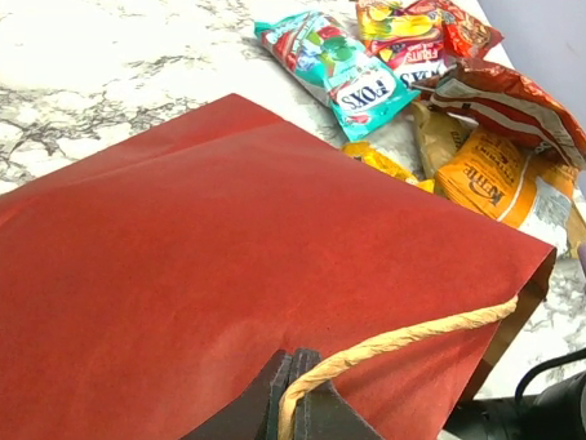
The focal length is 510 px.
The length of the teal packet @ <349, 80> is about 15.8 cm.
The camera sees the yellow packet @ <498, 180> at a depth of 55.8 cm.
Judging by eye, the teal packet @ <349, 80> is 56.6 cm from the camera.
